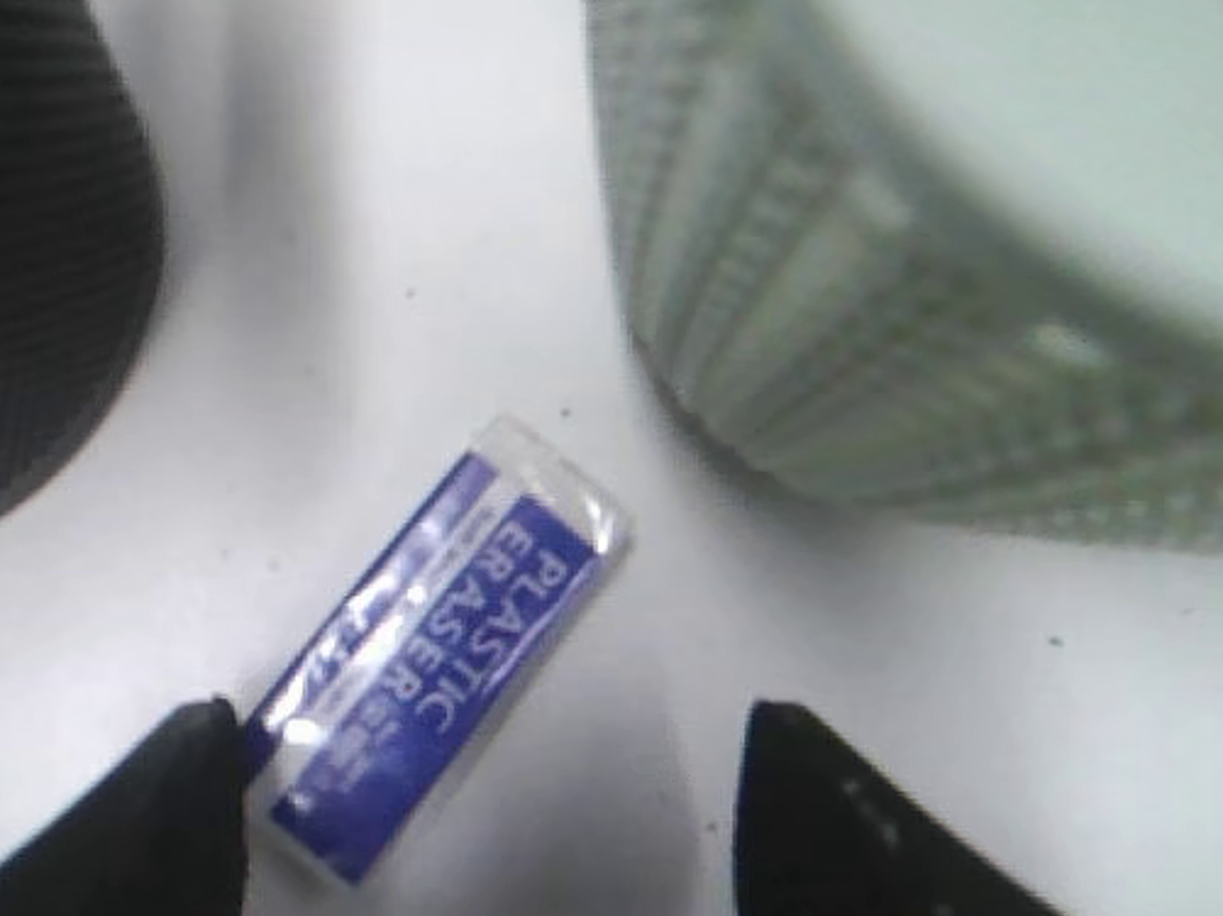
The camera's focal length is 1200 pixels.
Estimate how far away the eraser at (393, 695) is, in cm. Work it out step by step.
Actual span ≈ 5.1 cm
Edge pixels: (280, 835), (578, 469)
Apparent span = √((578 − 280)² + (835 − 469)²) = 472 px
Depth = focal length × actual span / apparent span = 1200 × 5.1 / 472 = 13.0 cm
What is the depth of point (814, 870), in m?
0.097
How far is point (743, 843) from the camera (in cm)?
11.6
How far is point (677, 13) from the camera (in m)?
0.075
